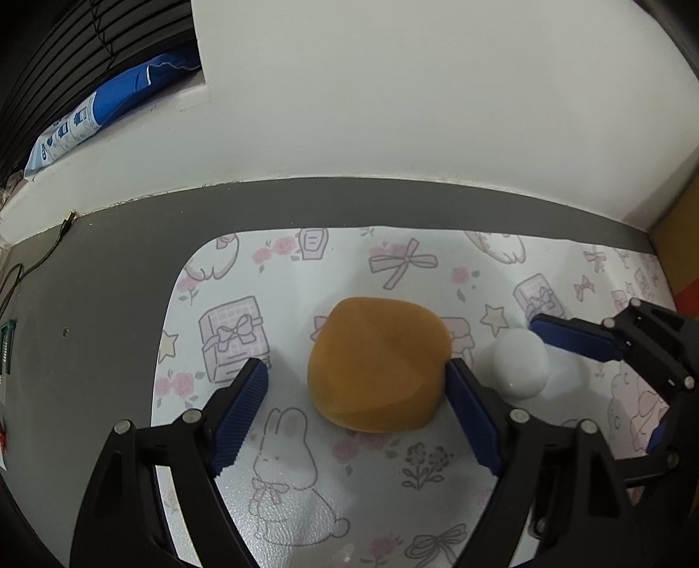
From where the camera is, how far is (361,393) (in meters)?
0.100

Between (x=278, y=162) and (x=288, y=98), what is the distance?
52 mm

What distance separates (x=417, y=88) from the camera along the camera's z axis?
0.124 metres

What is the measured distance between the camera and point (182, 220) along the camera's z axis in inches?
6.40

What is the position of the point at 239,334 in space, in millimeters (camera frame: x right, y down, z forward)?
(-60, 23, 127)

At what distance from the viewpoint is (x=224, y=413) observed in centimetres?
7.3

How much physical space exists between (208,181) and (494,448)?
23.6 centimetres

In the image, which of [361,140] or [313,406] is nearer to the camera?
[313,406]

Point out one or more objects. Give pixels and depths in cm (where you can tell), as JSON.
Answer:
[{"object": "white wall", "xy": [393, 96], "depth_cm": 13.0}, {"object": "grey tabletop", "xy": [96, 306]}, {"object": "orange rounded sponge", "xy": [378, 365], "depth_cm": 10.5}, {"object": "patterned mat", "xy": [280, 494], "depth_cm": 9.1}]

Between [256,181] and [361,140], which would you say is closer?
[361,140]

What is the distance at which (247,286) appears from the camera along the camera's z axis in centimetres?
14.0

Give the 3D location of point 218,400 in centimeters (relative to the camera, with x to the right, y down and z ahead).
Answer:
(-4.9, 3.9, 8.0)

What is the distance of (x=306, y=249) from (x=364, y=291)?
0.138 ft

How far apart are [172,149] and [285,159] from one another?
0.090m

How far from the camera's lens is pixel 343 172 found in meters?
0.183

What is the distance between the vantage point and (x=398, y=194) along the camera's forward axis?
178 mm

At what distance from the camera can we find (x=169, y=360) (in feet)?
0.382

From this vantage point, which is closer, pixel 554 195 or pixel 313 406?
pixel 313 406
